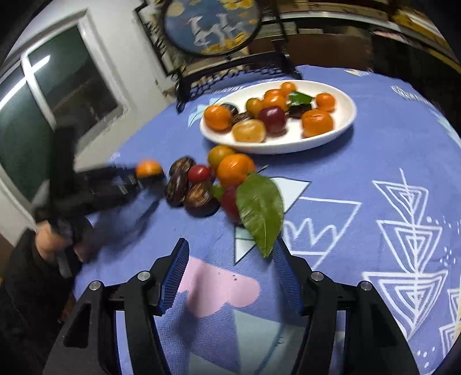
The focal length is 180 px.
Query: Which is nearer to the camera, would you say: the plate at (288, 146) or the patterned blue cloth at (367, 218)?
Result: the patterned blue cloth
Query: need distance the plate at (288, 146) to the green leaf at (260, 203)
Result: 8.6 cm
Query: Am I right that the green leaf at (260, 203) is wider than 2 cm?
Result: yes
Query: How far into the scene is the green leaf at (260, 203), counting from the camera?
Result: 12.9 cm
